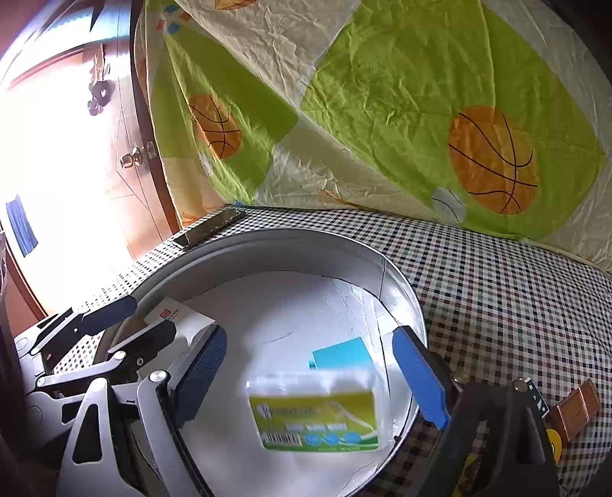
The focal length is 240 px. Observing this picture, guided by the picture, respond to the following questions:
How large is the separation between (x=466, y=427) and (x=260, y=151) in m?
0.478

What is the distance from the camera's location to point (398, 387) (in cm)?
14.2

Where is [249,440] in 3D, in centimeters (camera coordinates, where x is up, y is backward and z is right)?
(-12.9, -13.2, -4.3)

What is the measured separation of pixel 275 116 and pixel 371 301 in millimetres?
356

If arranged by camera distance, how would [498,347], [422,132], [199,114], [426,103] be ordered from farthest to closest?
[199,114] → [422,132] → [426,103] → [498,347]

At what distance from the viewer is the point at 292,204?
45.8cm

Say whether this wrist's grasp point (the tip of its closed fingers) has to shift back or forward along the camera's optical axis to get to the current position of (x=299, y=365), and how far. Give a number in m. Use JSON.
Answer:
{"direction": "forward", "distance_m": 0.053}

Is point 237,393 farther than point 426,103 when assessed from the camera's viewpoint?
No

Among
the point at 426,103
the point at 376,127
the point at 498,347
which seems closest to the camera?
the point at 498,347

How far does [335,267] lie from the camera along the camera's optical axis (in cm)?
24.9

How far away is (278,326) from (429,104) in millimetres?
336

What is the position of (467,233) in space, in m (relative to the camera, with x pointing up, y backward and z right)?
(0.051, -0.329, 0.267)

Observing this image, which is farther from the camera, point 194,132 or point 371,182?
point 194,132

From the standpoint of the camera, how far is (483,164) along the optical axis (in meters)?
0.242

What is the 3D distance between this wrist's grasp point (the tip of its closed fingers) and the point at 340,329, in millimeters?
87

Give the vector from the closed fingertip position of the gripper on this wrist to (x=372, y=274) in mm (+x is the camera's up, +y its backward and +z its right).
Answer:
(26, -84, 58)

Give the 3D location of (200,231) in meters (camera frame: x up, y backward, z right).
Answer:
(0.065, -0.444, -0.222)

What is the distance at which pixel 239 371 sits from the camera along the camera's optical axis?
0.182m

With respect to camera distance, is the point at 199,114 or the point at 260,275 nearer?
the point at 260,275

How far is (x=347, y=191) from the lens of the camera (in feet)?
1.320

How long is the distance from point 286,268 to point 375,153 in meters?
0.225

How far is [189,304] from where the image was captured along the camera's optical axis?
0.829 feet

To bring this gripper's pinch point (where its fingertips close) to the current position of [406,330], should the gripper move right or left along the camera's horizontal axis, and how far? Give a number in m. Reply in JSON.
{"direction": "right", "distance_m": 0.045}

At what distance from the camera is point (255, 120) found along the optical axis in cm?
37.8

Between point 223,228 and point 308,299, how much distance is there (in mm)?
286

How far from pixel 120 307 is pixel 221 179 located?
16.52 inches

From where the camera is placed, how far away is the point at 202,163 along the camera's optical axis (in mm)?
496
